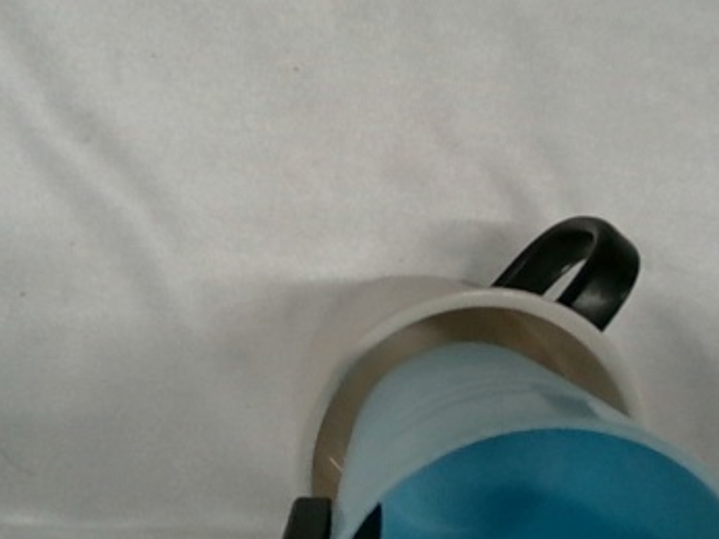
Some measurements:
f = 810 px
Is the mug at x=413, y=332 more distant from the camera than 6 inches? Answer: yes
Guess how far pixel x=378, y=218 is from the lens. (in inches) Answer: 11.1
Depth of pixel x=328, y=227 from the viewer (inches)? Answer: 11.0
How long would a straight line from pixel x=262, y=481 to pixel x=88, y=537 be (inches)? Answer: 2.4
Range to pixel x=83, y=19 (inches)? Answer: 10.4
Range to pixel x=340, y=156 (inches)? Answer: 10.9
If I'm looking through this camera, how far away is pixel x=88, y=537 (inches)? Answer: 10.9
